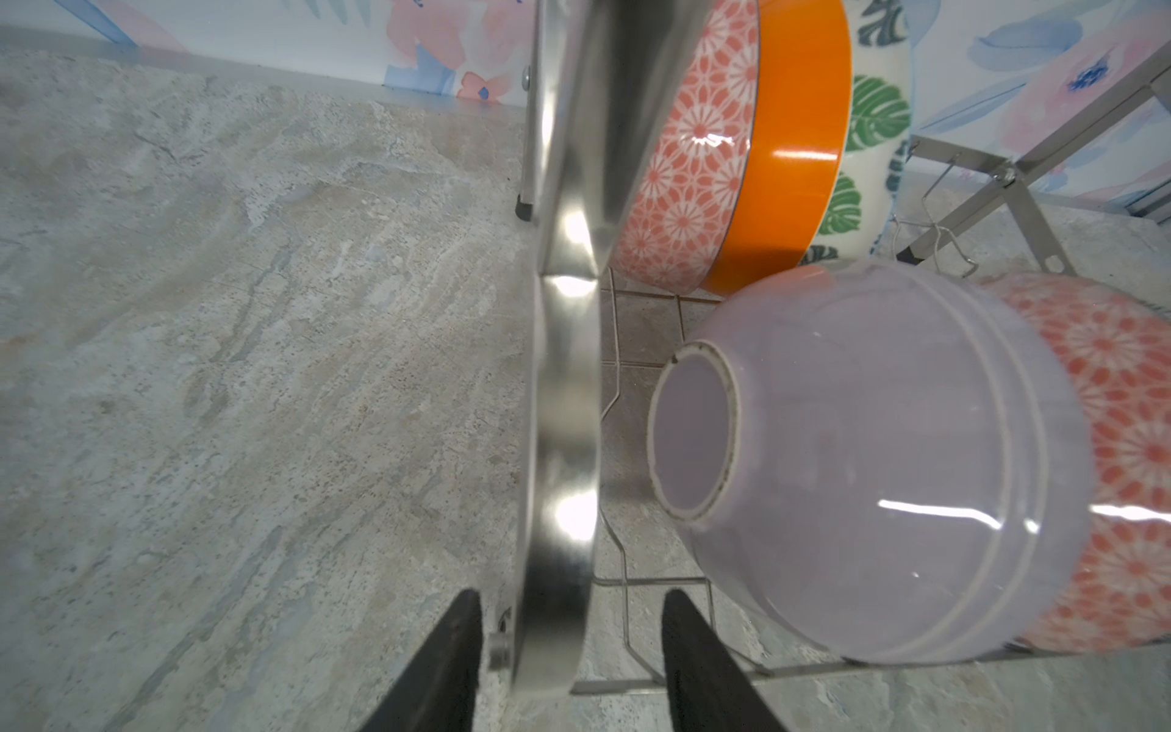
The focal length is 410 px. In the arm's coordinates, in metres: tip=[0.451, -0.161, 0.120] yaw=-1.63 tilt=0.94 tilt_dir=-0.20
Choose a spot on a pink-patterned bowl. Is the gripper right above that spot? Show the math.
Pink-patterned bowl: pixel (690, 160)
Going straight down, the gripper lands at: (573, 613)
Error right in the picture ≈ 0.031 m
Error up in the picture ≈ 0.115 m
Picture right, in the arm's axes = (cos(yaw), sin(yaw)) = (cos(-1.63), sin(-1.63)) = (-0.059, -0.998)
Picture up, in the arm's axes = (-sin(yaw), cos(yaw)) = (0.998, -0.059)
Move = error right × picture right + error up × picture up = 0.031 × (-0.059, -0.998) + 0.115 × (0.998, -0.059) = (0.113, -0.038) m
Target = tip + move = (0.451, -0.161) + (0.113, -0.038) = (0.564, -0.199) m
Distance to move = √(0.113² + (-0.038)²) = 0.119 m
Lined up (within 0.02 m)? 0.119 ≥ 0.02, so no
